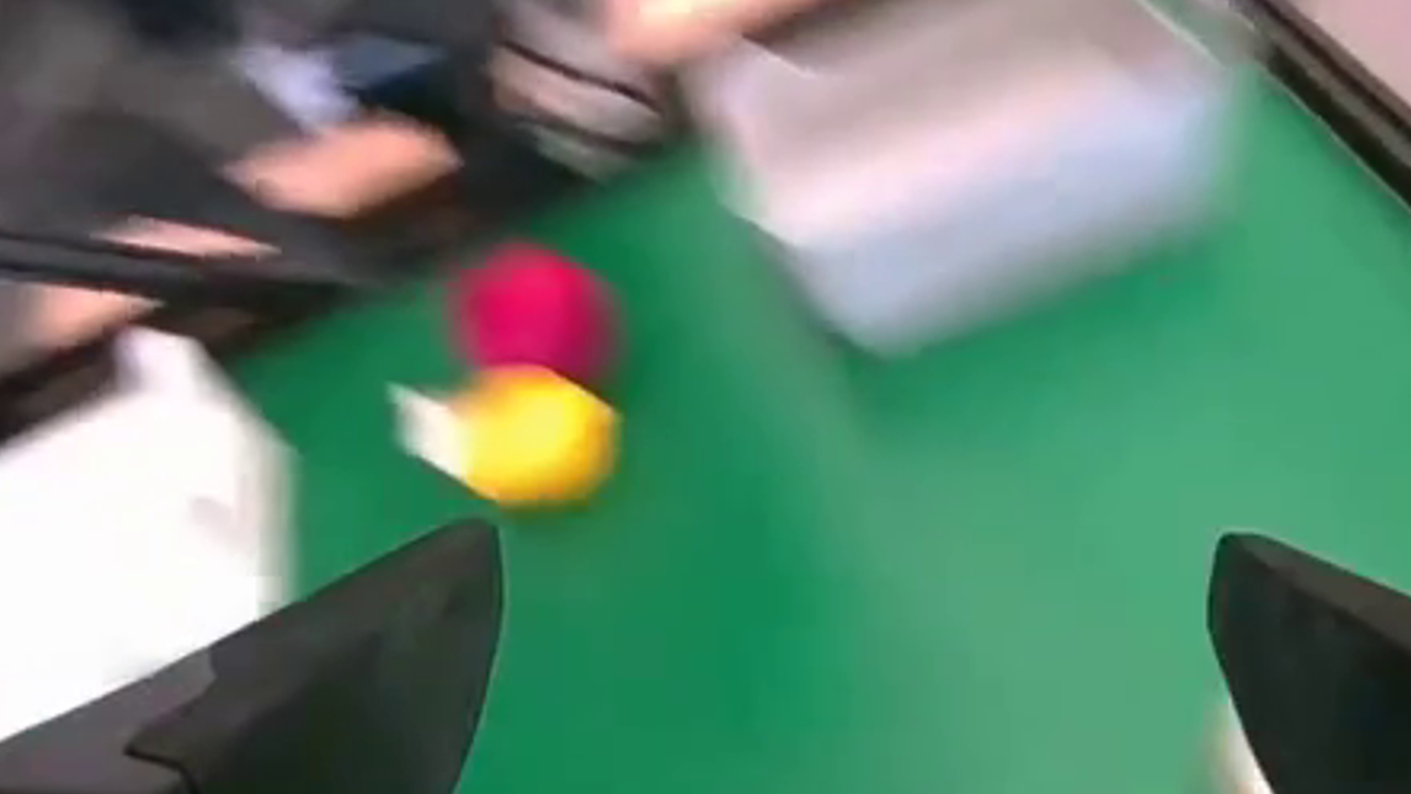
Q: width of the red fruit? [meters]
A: Approximately 0.072 m
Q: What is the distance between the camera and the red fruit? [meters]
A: Approximately 0.467 m
